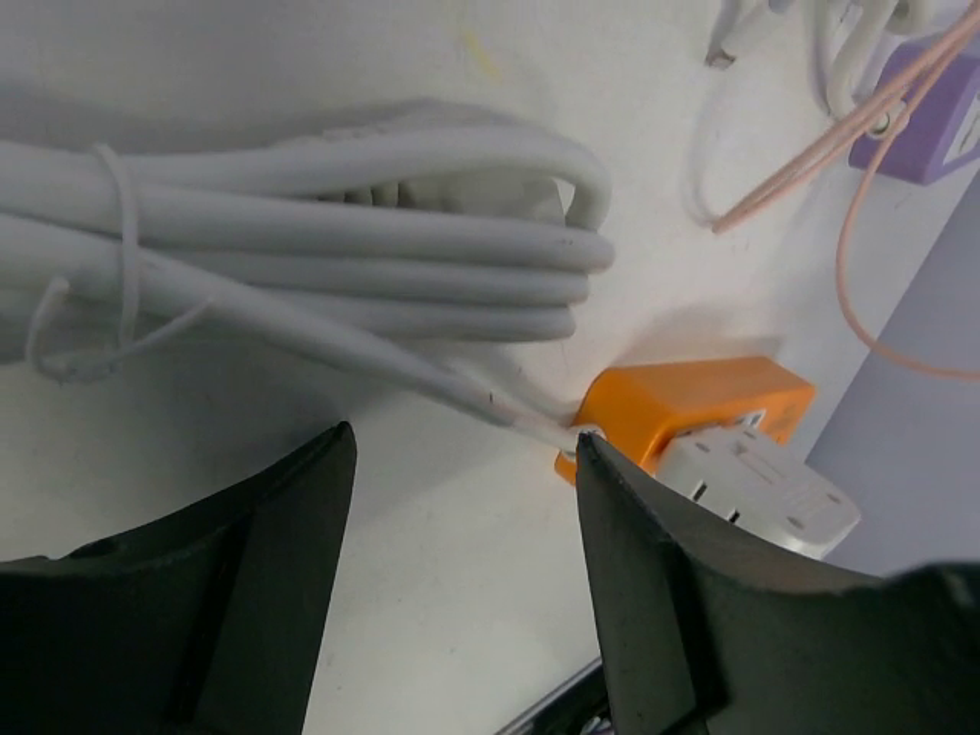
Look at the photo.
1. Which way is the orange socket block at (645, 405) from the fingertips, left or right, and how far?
2.4 inches to the right
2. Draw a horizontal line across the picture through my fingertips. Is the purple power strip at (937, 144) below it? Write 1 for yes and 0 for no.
0
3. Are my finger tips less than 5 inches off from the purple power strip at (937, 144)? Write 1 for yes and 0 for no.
0
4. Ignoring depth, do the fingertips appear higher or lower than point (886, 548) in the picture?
higher
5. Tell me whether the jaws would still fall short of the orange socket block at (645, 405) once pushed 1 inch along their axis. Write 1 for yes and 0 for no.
1
